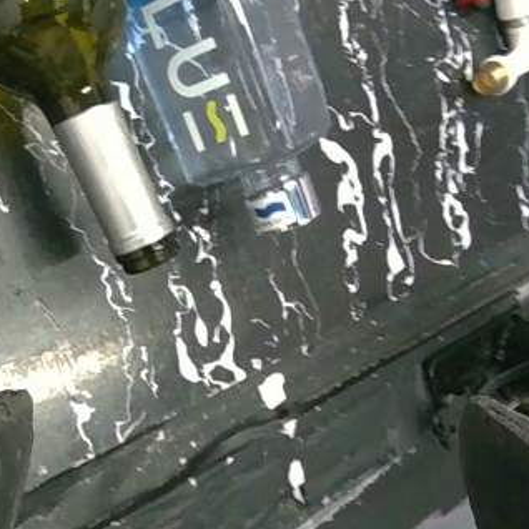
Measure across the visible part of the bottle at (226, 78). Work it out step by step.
True span: about 7.7 cm
Endpoints: (152, 96), (312, 58)
Span in pixels = sqrt((312 - 152)^2 + (96 - 58)^2) = 164 px
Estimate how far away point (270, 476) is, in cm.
42.8
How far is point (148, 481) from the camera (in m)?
0.378
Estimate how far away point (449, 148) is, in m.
0.526
